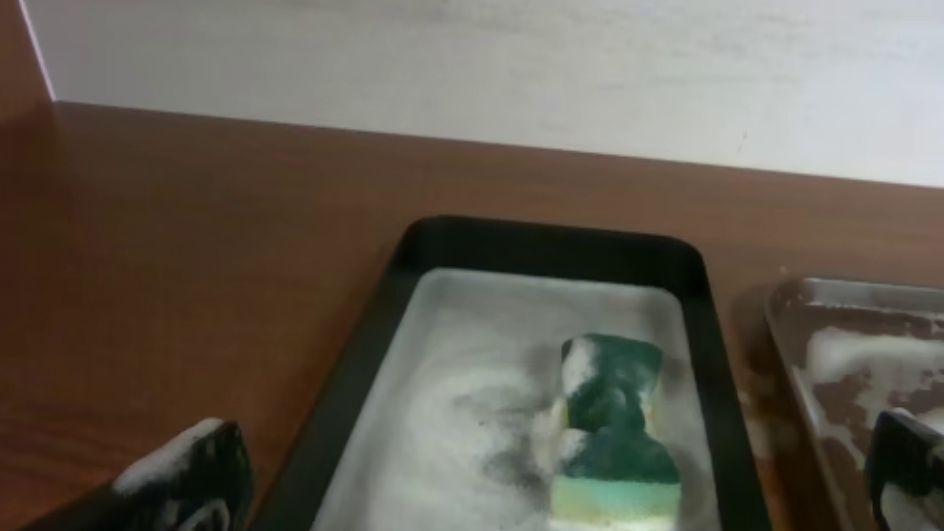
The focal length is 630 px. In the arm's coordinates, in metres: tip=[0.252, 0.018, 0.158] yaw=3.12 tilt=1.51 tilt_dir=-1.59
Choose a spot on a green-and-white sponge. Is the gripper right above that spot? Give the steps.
Green-and-white sponge: at (614, 491)
Going straight down, the gripper lands: below the picture
Offset right in the picture ≈ 0.034 m
Offset up in the picture ≈ 0.104 m
Picture right, in the arm's axes = (cos(yaw), sin(yaw)) = (cos(3.12), sin(3.12)) = (-1.000, 0.022)
Picture up, in the arm's axes = (-sin(yaw), cos(yaw)) = (-0.022, -1.000)
Move = offset right × picture right + offset up × picture up = 0.034 × (-1.000, 0.022) + 0.104 × (-0.022, -1.000) = (-0.036, -0.103) m
Target = tip + move = (0.252, 0.018) + (-0.036, -0.103) = (0.216, -0.085) m
Distance to move = √((-0.036)² + (-0.103)²) = 0.109 m
Lined up (within 0.02 m)? 0.109 ≥ 0.02, so no
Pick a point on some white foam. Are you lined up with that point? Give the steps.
White foam: at (165, 462)
Going straight down, the gripper lands: below the picture
Offset right in the picture ≈ -0.050 m
Offset up in the picture ≈ -0.014 m (measured parallel to the ground, though from here the point appears above the landing spot)
Picture right, in the arm's axes = (cos(yaw), sin(yaw)) = (cos(3.12), sin(3.12)) = (-1.000, 0.022)
Picture up, in the arm's axes = (-sin(yaw), cos(yaw)) = (-0.022, -1.000)
Move = offset right × picture right + offset up × picture up = -0.050 × (-1.000, 0.022) + (-0.014) × (-0.022, -1.000) = (0.050, 0.013) m
Target = tip + move = (0.252, 0.018) + (0.050, 0.013) = (0.302, 0.031) m
Distance to move = √(0.050² + 0.013²) = 0.052 m
Lined up (within 0.02 m)? 0.052 ≥ 0.02, so no
